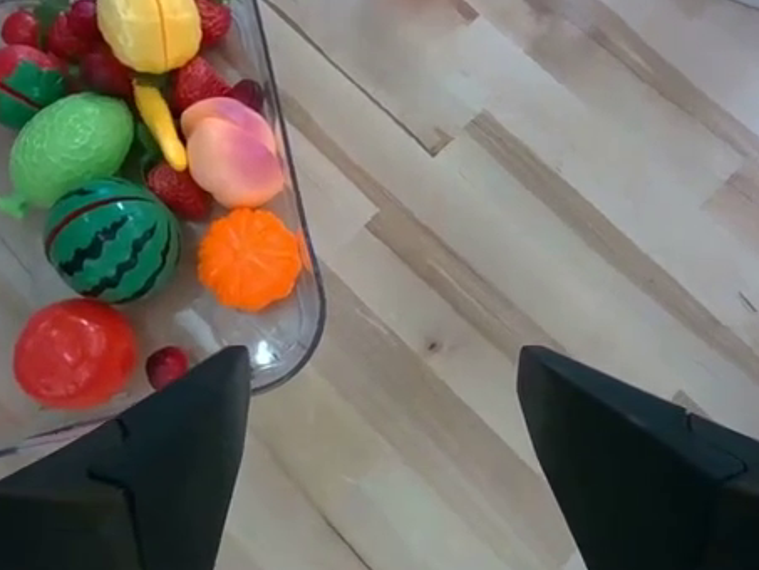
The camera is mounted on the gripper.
If the orange ridged fruit at (252, 250) were exchanged with the green striped melon ball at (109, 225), would the orange ridged fruit at (252, 250) have to travel leftward in the camera's view? Answer in JSON.
Answer: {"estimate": "yes"}
Starting from the centre of the picture, which direction leads toward the green striped melon ball, left or right? Answer in JSON.
Answer: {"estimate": "left"}
If you scanned the image starting at its right edge, which would you reach last, the round red fruit at (76, 20) or the orange ridged fruit at (252, 250)? Answer in JSON.
Answer: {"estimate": "the round red fruit"}
If a tool must reach the peach-pink fruit at (237, 170) from the side facing the round red fruit at (76, 20), is that left or right, from the camera's view? Answer in JSON.
Answer: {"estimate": "left"}
Imagine arms parked at each side of the frame. Which arm, left or right, would need to stretch less to reach the yellow fruit at (146, 9)? Answer in JSON.
Answer: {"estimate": "left"}
